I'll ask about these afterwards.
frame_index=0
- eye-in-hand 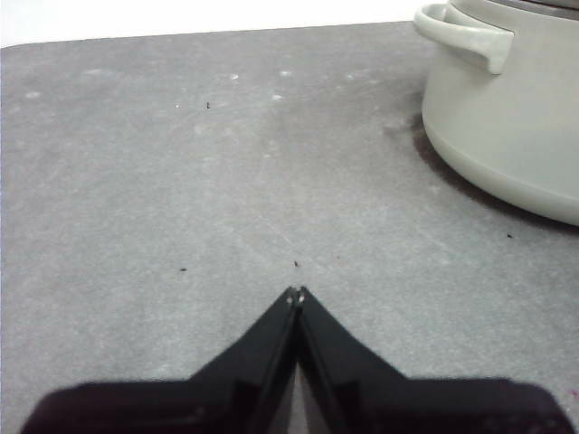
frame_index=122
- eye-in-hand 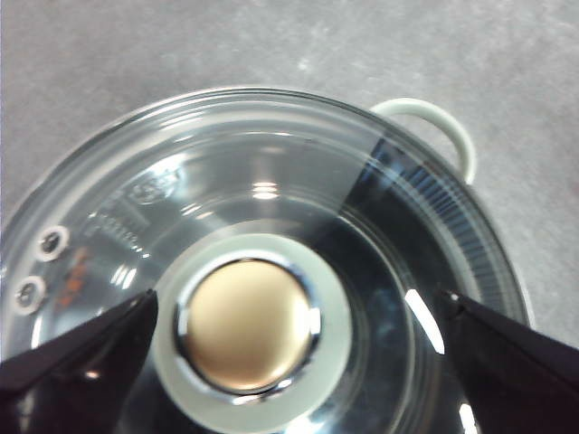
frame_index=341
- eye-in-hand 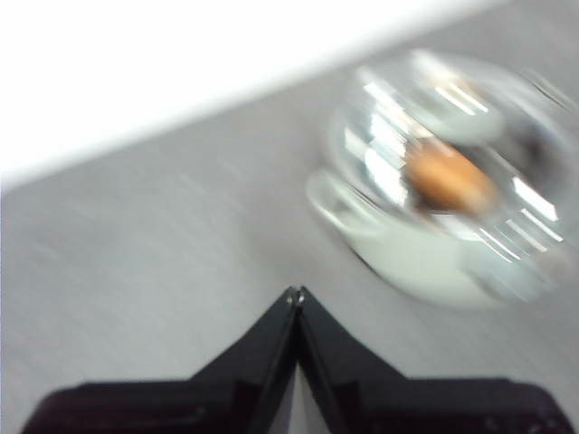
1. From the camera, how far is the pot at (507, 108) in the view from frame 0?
252 millimeters.
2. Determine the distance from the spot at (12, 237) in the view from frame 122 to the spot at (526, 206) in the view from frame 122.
361 millimeters.
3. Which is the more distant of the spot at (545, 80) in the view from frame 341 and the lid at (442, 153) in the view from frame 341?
The spot at (545, 80) in the view from frame 341.
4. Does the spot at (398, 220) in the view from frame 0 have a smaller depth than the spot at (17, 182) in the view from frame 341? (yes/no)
Yes.
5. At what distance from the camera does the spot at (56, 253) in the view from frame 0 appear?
273 millimeters.
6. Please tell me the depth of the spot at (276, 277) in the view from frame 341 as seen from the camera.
514 millimeters.
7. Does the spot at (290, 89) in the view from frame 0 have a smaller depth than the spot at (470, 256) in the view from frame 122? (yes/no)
No.
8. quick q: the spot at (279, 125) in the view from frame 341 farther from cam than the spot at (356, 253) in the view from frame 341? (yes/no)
Yes.
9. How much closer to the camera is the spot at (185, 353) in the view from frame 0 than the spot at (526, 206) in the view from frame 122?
134 millimeters.
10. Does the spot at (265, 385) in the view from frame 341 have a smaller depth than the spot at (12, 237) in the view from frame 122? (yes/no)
Yes.
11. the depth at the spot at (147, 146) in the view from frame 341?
720 millimeters.
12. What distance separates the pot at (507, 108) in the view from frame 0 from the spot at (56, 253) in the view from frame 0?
302 millimeters.
